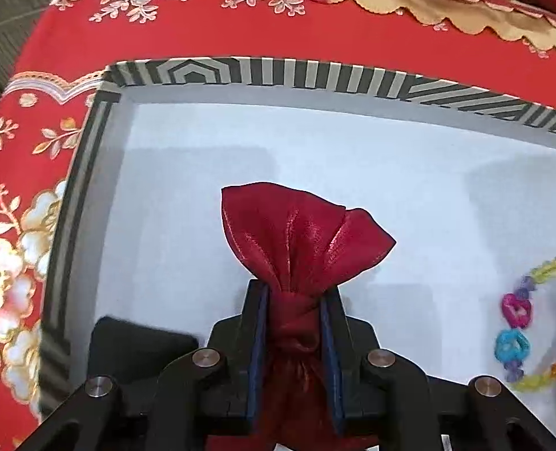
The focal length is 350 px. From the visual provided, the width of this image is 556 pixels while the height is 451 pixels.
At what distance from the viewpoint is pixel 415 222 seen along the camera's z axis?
0.16 meters

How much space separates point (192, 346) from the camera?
0.441ft

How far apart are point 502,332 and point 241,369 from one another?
14.0cm

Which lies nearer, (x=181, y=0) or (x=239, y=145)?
(x=239, y=145)

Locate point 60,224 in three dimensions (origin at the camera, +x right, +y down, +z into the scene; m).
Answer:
(-0.090, 0.001, 0.126)

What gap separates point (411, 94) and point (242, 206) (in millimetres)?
101

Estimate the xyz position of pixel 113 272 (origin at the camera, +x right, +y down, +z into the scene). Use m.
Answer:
(-0.079, 0.023, 0.154)

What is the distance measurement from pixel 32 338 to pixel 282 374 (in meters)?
0.14

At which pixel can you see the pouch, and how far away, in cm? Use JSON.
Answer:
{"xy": [302, 230], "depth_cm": 11.7}

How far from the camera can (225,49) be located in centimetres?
19.4

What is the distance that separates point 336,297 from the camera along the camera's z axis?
0.11m

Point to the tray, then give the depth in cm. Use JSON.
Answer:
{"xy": [91, 156], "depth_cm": 14.3}

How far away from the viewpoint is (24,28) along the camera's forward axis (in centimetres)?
54.4

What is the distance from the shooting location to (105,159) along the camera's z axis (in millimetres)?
157

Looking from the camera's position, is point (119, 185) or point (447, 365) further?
point (119, 185)

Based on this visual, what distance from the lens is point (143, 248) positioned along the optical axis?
0.518ft

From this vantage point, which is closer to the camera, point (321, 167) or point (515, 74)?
point (321, 167)

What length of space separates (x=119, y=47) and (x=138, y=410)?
21.9cm

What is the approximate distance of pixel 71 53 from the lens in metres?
0.19
